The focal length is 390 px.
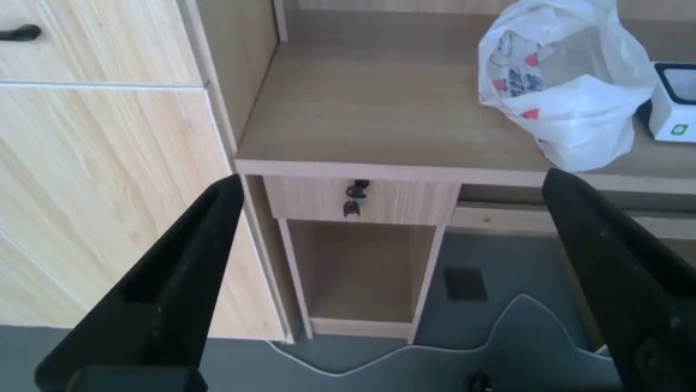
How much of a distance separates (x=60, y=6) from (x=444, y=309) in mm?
948

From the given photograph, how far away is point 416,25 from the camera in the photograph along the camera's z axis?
721 mm

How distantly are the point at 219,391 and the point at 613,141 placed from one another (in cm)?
91.6

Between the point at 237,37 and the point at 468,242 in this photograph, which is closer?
the point at 237,37

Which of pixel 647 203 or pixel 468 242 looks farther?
pixel 468 242

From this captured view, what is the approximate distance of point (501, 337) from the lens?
966 mm

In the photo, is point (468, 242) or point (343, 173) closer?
point (343, 173)

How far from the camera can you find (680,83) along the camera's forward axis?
52.2 cm

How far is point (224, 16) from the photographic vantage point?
446 mm

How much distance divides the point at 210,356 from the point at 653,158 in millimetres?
966

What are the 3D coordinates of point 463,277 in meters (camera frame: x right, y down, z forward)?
(0.312, 0.221, 1.059)

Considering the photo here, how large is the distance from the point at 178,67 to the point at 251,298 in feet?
1.571

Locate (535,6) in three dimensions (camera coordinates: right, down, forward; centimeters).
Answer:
(29.2, -29.5, 61.1)

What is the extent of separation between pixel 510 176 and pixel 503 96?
0.448ft

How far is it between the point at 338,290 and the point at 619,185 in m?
0.624

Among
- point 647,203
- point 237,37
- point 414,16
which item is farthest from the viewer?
point 414,16

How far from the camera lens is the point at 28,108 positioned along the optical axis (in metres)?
0.453

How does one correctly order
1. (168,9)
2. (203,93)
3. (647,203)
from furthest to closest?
(647,203) → (203,93) → (168,9)

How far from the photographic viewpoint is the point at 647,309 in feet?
0.271

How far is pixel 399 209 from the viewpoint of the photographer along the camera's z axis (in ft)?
1.871

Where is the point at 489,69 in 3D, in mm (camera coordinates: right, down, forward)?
(211, -189, 585)

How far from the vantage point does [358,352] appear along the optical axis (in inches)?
37.40

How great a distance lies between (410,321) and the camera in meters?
0.883
